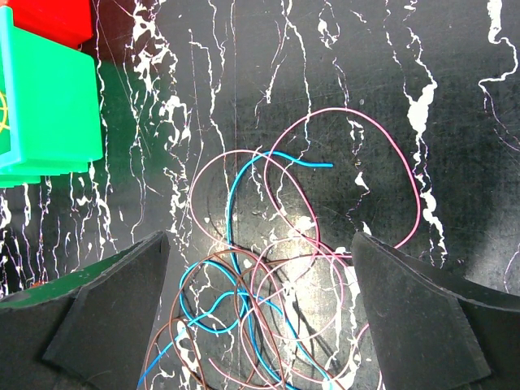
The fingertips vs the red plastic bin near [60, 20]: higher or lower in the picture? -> lower
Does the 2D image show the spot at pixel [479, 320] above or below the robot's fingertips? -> below
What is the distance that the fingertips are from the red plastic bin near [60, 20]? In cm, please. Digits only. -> 28.8
